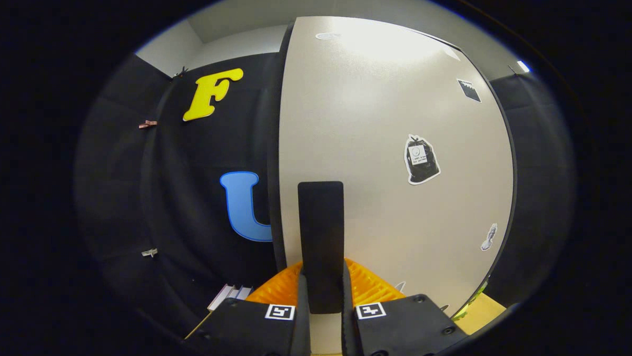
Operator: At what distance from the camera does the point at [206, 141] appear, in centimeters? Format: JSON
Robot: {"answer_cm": 60.0}
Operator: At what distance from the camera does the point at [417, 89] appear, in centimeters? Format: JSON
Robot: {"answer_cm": 15.9}
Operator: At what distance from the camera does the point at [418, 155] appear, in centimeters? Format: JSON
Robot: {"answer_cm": 15.9}
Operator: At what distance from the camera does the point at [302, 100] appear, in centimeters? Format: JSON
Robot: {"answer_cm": 16.2}
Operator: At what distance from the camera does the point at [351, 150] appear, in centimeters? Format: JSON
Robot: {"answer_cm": 15.9}
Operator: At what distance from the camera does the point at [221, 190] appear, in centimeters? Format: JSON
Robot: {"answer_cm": 60.0}
